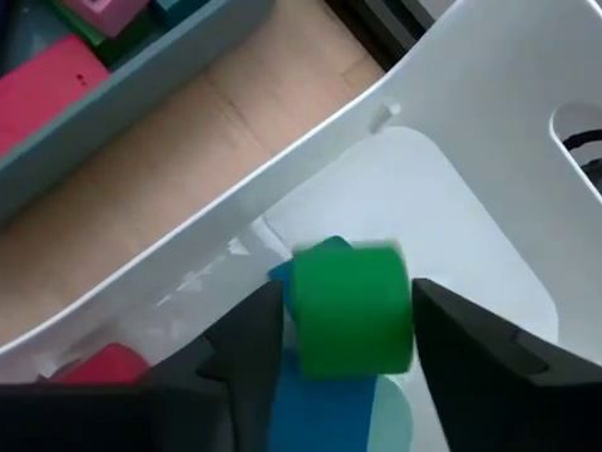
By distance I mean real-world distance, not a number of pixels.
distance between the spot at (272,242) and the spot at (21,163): 82 millimetres
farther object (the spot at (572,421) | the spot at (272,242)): The spot at (272,242)
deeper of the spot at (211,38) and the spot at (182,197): The spot at (182,197)
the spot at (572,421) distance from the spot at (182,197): 136 millimetres
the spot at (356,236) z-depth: 160 millimetres
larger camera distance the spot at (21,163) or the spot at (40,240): The spot at (40,240)
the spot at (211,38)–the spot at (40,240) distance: 92 millimetres
